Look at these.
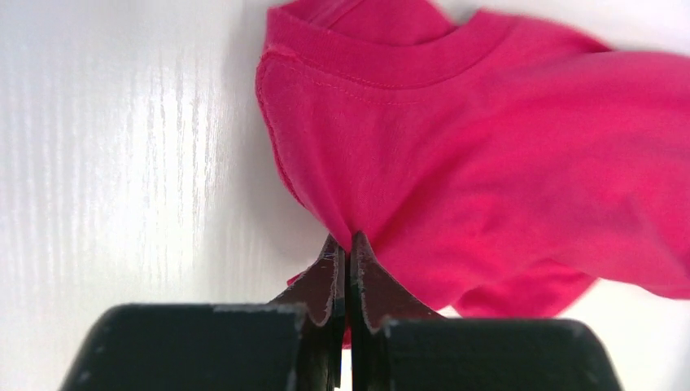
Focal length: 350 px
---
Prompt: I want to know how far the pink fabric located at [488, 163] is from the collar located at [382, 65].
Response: distance from the pink fabric located at [488, 163] to the collar located at [382, 65] is roughly 7.6 cm

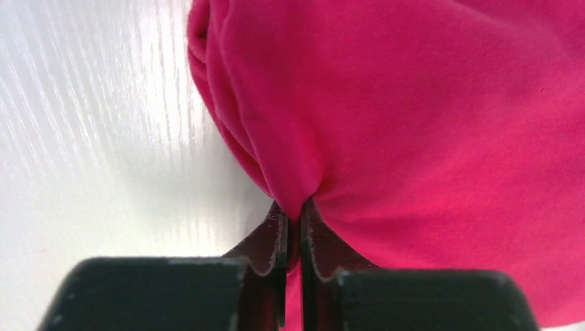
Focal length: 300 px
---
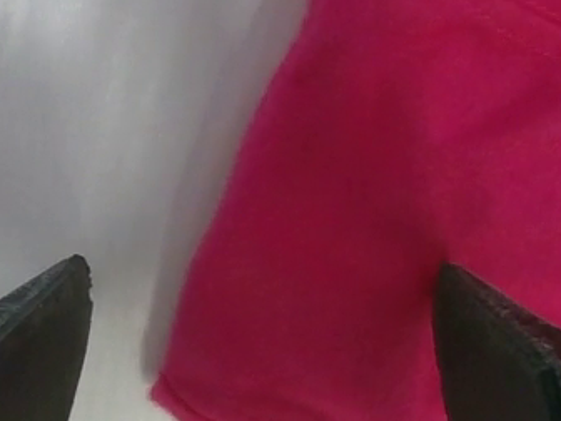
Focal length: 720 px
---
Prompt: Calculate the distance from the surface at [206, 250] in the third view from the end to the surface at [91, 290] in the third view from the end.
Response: The vector from the surface at [206, 250] in the third view from the end to the surface at [91, 290] in the third view from the end has a length of 5.6 cm.

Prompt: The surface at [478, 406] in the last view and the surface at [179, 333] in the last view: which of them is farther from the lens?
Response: Of the two, the surface at [478, 406] in the last view and the surface at [179, 333] in the last view, the farther is the surface at [179, 333] in the last view.

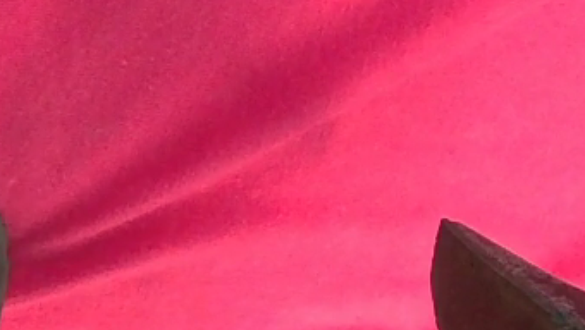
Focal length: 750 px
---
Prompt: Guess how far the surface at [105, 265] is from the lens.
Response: The estimated depth of the surface at [105, 265] from the camera is 15.5 cm.

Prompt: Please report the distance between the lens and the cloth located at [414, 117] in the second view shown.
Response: The depth of the cloth located at [414, 117] in the second view shown is 12.6 cm.

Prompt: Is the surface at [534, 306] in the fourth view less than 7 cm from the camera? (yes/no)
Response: no

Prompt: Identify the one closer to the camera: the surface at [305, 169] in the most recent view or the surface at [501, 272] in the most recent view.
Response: Comparing the surface at [305, 169] in the most recent view with the surface at [501, 272] in the most recent view, the nearer to the camera is the surface at [501, 272] in the most recent view.

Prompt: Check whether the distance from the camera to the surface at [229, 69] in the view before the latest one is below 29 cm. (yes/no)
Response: yes

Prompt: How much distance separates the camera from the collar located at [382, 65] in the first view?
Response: The collar located at [382, 65] in the first view lies at roughly 16.1 cm from the camera.

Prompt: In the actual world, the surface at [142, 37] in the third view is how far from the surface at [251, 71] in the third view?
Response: Measured point to point, the surface at [142, 37] in the third view and the surface at [251, 71] in the third view are 2.3 cm apart.

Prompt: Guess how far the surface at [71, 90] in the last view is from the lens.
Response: The distance between the lens and the surface at [71, 90] in the last view is 13.5 cm.

